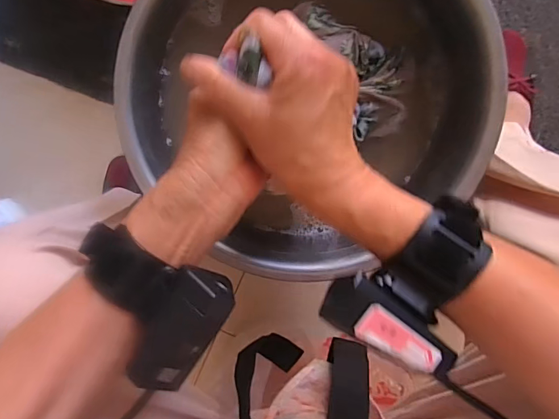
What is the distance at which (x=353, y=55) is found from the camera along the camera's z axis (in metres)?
0.444

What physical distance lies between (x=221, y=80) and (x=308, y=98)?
51mm

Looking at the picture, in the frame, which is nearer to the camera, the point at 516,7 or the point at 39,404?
the point at 39,404

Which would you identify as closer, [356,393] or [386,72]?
[356,393]

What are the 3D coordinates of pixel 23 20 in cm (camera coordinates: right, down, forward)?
(-41.5, -30.6, 60.3)

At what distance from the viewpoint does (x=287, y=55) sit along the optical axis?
22.0cm

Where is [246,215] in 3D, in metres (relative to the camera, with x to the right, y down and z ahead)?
(-0.041, 0.004, 0.494)

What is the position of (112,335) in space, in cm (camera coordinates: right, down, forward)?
(-9.9, 7.3, 24.7)

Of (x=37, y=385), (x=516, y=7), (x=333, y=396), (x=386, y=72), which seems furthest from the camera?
(x=516, y=7)

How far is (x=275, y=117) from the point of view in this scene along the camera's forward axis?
0.228 m

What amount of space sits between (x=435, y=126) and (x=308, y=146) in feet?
0.955

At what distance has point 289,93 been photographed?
223mm

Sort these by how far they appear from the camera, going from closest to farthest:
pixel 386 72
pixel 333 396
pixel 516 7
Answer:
pixel 333 396 < pixel 386 72 < pixel 516 7

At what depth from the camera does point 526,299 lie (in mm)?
224

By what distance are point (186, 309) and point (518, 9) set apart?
2.171ft

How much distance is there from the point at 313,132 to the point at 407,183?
28.1 centimetres

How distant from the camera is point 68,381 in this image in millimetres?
237

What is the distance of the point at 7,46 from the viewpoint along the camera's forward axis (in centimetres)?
61.6

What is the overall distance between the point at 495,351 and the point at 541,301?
4.1 centimetres

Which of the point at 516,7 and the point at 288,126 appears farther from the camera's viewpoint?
the point at 516,7

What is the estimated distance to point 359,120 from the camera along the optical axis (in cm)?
46.2

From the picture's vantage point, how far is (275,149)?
23.4cm

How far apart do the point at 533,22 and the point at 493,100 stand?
342 mm
